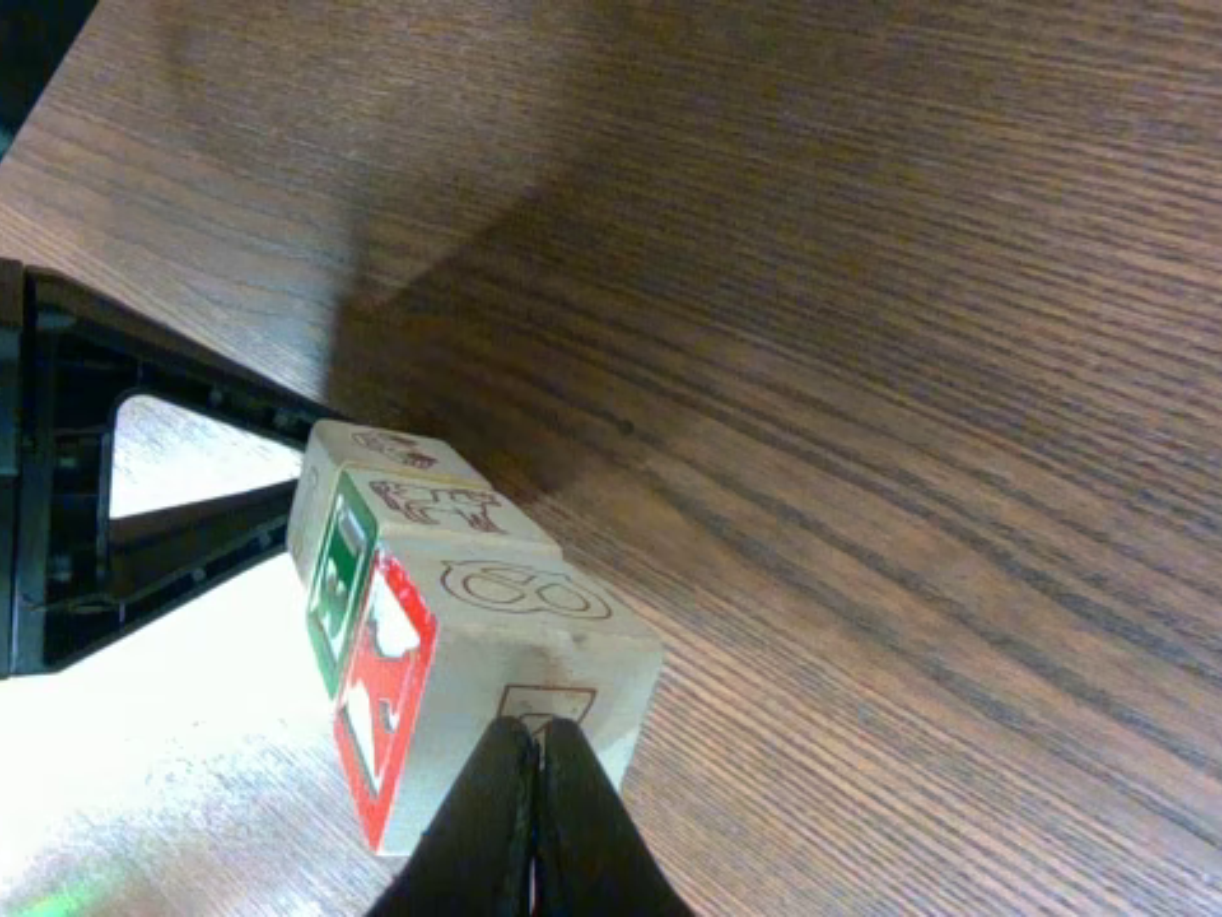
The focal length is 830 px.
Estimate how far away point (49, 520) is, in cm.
13.6
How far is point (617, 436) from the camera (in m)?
0.162
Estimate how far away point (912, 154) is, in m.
0.132
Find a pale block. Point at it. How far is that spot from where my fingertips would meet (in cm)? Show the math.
Where the fingertips would meet: pixel (522, 759), depth: about 9.5 cm
Pale block: pixel (495, 635), depth: about 9.4 cm
Forward = object depth - fingertip depth = 9.4 - 9.5 = -0.1 cm
Right of the fingertips: about -0.3 cm
Down from the fingertips: about -1.4 cm
Straight-line distance = sqrt(forward^2 + right^2 + down^2) = sqrt((-0.1)^2 + (-0.3)^2 + (-1.4)^2) = 1.4 cm
